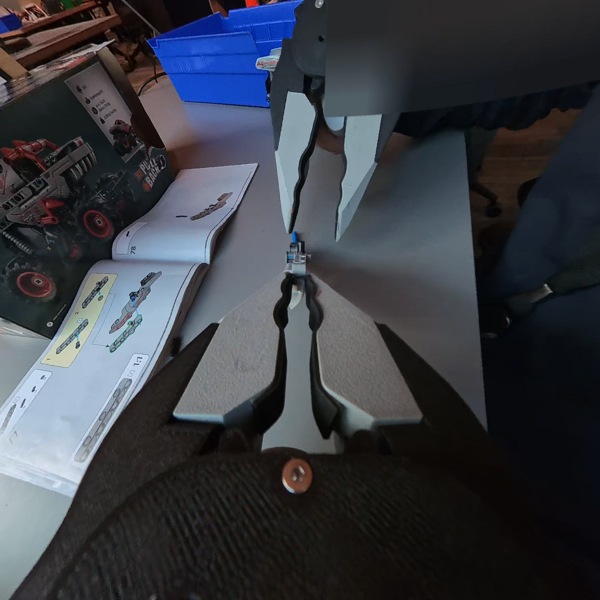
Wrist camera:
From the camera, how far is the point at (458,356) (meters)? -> The depth is 0.174 m.
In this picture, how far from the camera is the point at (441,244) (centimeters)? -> Roughly 22.9 cm from the viewpoint.
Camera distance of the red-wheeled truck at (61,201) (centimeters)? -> About 23.9 cm from the camera.
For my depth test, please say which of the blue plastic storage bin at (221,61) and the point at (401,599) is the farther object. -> The blue plastic storage bin at (221,61) is further away.
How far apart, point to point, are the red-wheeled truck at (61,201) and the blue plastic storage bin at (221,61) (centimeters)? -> Roughly 38.9 cm in a straight line.
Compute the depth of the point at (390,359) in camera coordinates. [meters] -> 0.080 m or so.
